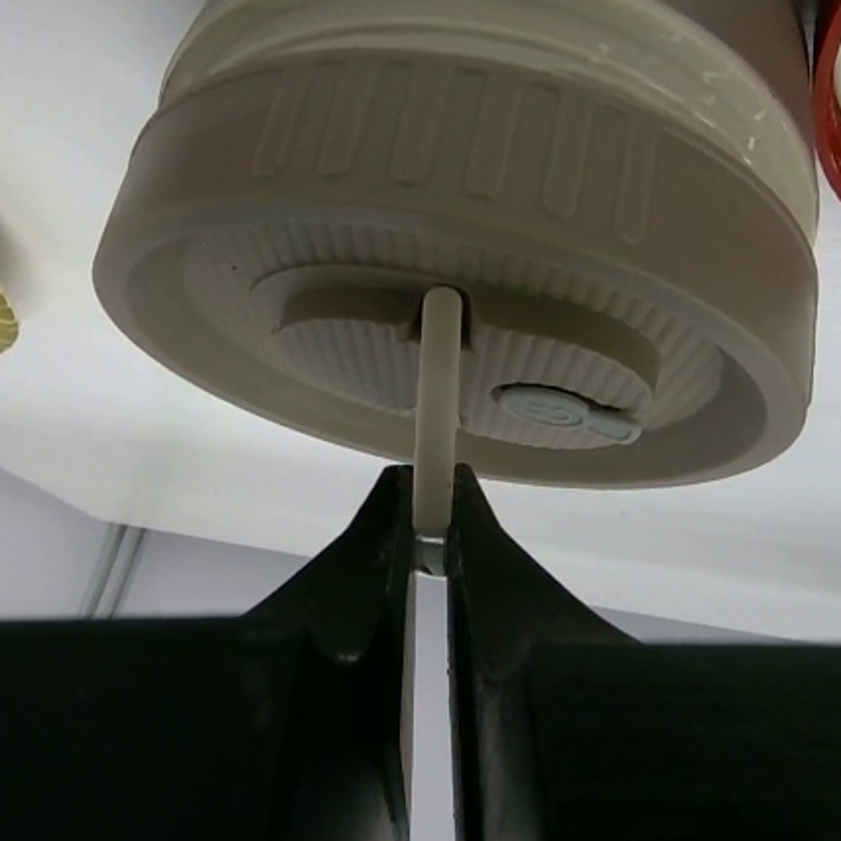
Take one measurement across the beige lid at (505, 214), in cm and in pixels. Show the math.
Physical size ≈ 9.3 cm
Edge pixels: (138, 145), (813, 273)
Size in pixels = √((813 − 138)² + (273 − 145)²) = 687 px
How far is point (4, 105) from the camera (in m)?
0.20
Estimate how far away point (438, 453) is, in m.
0.11
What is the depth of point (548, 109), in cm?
8.4
